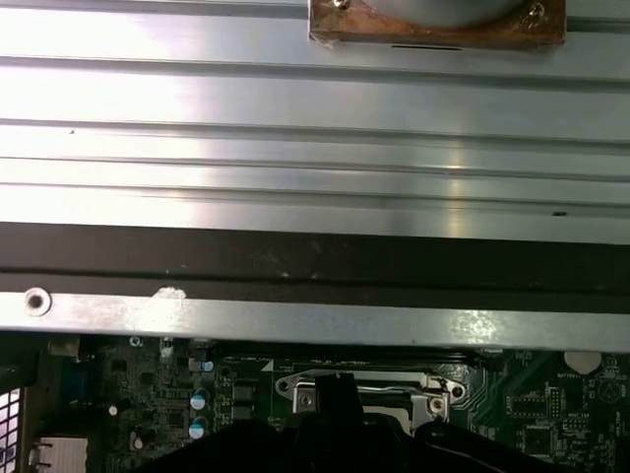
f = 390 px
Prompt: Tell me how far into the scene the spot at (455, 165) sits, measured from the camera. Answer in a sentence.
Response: The spot at (455, 165) sits about 24.4 centimeters away.

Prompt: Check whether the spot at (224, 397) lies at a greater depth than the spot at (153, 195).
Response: no

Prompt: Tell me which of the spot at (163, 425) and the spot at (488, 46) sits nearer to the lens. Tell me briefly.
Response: Going with the spot at (163, 425).

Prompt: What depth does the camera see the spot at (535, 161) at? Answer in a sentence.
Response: I'd say 24.5 centimeters.

